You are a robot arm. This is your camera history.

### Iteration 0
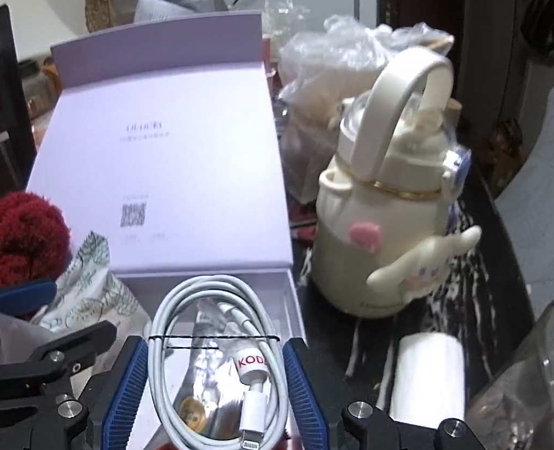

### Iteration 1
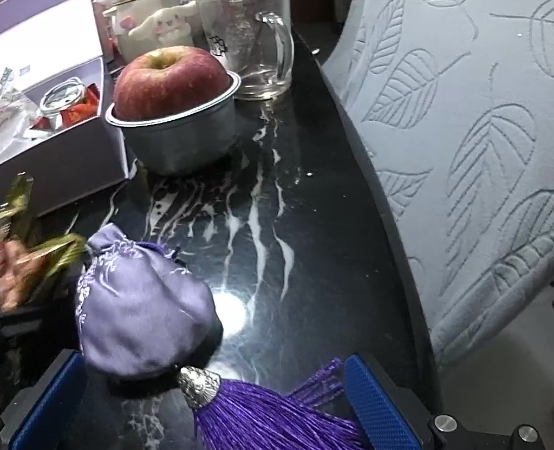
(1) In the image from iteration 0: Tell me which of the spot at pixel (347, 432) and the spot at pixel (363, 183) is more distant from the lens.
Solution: the spot at pixel (363, 183)
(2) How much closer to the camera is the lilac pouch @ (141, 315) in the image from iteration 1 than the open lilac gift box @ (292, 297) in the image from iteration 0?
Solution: 84 mm
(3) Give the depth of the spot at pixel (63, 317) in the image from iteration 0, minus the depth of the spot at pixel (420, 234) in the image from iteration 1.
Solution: -139 mm
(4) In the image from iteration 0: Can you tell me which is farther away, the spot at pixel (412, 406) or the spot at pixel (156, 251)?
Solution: the spot at pixel (156, 251)
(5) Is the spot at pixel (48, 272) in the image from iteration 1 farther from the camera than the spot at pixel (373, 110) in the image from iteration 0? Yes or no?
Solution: no
